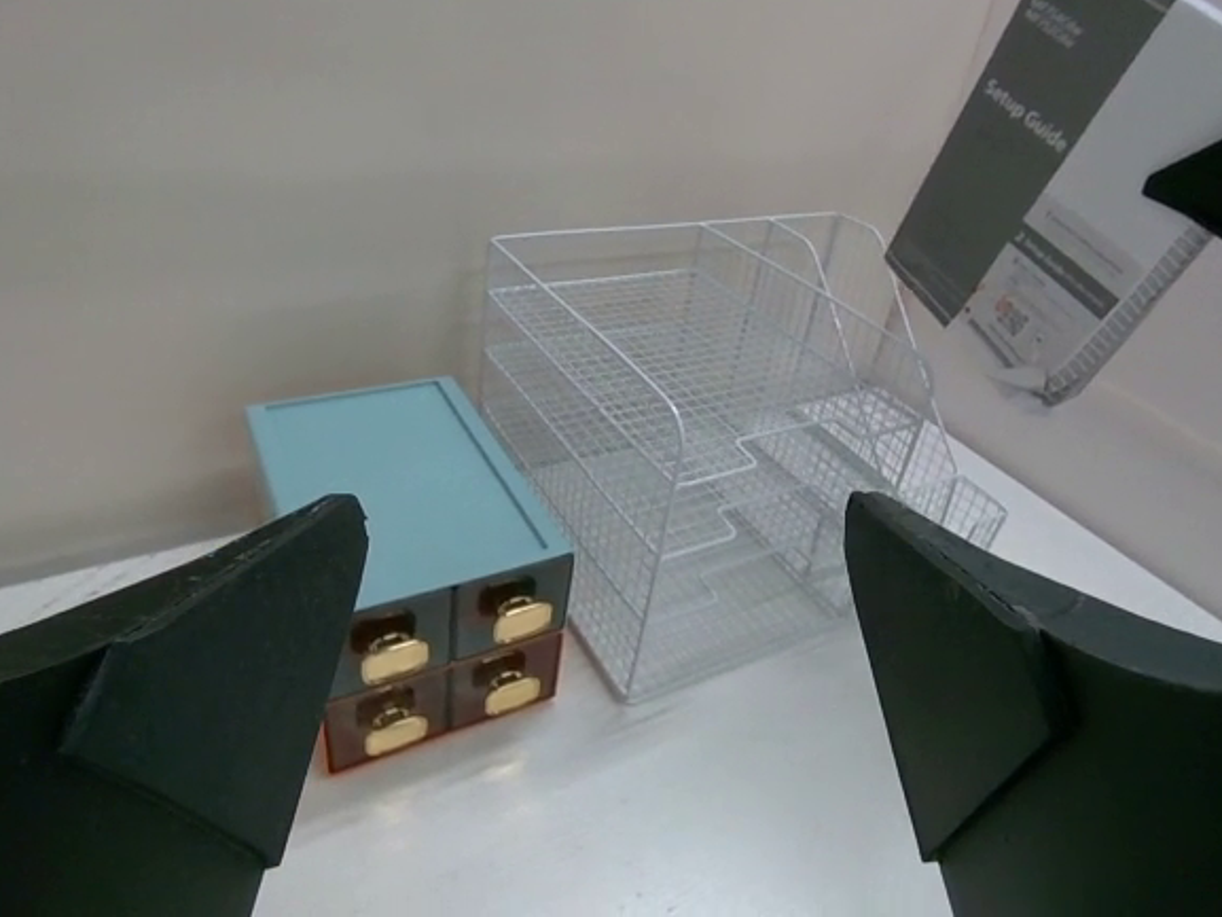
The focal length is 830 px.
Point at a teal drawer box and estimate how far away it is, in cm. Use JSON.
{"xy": [466, 577], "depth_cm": 49.3}
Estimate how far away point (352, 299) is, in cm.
67.9
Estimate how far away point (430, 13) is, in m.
0.590
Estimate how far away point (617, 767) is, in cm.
56.3
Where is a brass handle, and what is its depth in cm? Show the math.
Location: (524, 615)
Edges: (496, 619), (551, 619)
Size in pixels = 551 - 496 = 55 px
True size ≈ 3.6 cm
Depth = focal length × true size / size in pixels = 830 × 3.6 / 55 = 54.3 cm
